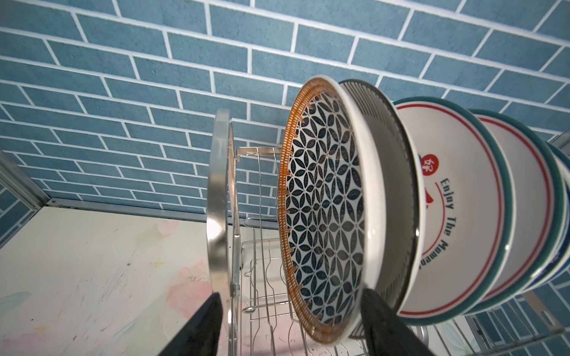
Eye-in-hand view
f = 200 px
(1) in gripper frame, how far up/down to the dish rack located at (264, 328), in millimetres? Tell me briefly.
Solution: You'd move 369 millimetres down.
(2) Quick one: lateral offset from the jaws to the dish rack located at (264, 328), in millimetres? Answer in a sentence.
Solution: The arm's lateral step to align the jaws with the dish rack located at (264, 328) is 54 millimetres to the left.
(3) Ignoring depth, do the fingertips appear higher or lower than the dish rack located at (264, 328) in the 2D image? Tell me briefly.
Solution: The fingertips are higher in the 2D image.
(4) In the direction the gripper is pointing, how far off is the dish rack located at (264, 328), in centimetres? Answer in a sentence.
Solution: Ignoring sideways offset, the dish rack located at (264, 328) is ahead of the fingertips along the gripper's pointing direction by 19.7 centimetres.
